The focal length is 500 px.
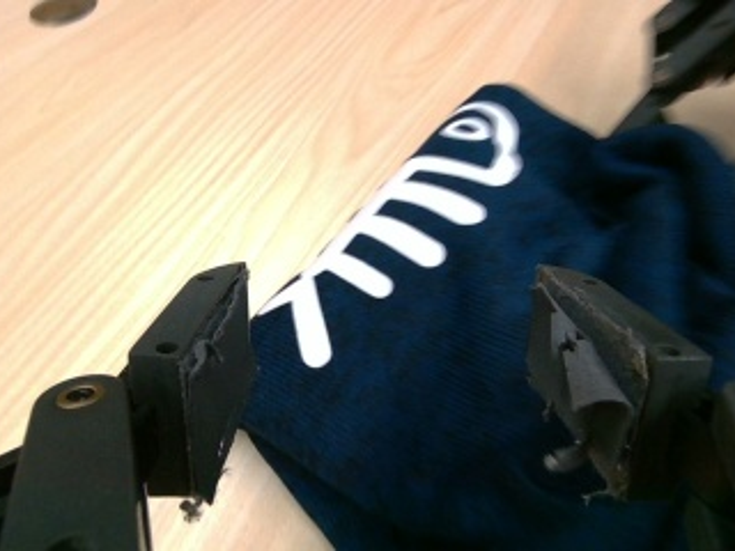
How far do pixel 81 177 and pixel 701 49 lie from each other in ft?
0.958

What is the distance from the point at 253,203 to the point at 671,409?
213 millimetres

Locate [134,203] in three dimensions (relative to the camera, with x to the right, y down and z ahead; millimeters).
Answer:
(-120, -37, 251)

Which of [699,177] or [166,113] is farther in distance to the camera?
[166,113]

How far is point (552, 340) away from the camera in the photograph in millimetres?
96

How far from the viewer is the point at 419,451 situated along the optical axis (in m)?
0.154

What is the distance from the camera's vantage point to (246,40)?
0.337 m

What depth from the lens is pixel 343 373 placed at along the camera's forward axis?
16.3cm

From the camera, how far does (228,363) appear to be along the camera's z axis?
0.286ft

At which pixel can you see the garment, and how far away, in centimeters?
(458, 379), 15.8 centimeters

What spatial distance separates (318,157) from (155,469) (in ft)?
0.716

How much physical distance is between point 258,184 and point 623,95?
0.727 feet

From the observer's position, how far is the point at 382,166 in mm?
266

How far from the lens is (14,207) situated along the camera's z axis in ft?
0.820

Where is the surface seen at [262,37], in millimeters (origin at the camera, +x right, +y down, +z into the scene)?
(-72, -163, 338)

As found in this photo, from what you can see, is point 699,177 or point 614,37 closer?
point 699,177

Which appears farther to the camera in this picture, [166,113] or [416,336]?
[166,113]

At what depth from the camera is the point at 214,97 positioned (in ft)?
0.987
